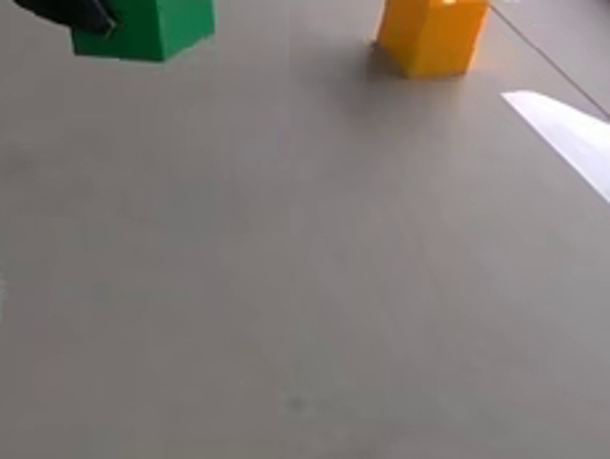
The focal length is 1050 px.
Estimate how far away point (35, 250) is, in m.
0.334
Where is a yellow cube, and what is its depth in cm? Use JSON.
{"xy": [433, 14], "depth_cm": 42.0}
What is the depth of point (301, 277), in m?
0.341
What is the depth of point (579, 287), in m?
0.352
